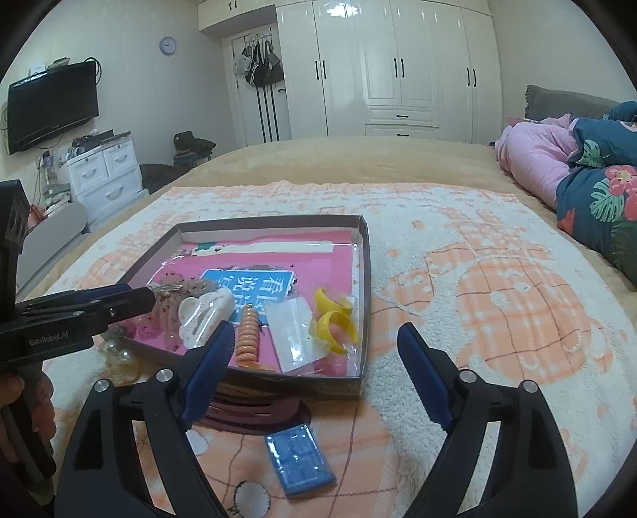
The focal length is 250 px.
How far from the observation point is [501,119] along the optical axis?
1.728 metres

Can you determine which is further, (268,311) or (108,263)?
(108,263)

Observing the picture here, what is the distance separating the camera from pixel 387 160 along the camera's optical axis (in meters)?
0.780

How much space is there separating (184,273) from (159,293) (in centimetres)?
8.2

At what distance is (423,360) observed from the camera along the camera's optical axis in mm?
84

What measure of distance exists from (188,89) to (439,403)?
10.012 feet

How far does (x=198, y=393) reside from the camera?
72mm

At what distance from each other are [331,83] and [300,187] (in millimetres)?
2245

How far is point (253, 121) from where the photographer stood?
2876 mm

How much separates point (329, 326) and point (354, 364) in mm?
35

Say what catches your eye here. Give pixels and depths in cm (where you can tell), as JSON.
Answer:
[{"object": "coiled hair tie", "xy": [247, 331]}, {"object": "patterned blanket", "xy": [498, 279], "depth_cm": 23.0}]

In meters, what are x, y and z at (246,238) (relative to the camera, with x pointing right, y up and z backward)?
(-0.104, 0.035, -0.355)

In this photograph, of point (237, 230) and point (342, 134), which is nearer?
point (237, 230)

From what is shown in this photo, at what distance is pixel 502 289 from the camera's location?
21.6 centimetres

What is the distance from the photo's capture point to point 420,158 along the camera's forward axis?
80.1 centimetres

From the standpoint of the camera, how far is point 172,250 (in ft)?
1.153

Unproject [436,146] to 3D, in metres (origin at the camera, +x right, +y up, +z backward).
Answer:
(0.643, 0.614, -1.082)

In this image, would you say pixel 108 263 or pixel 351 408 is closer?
pixel 351 408
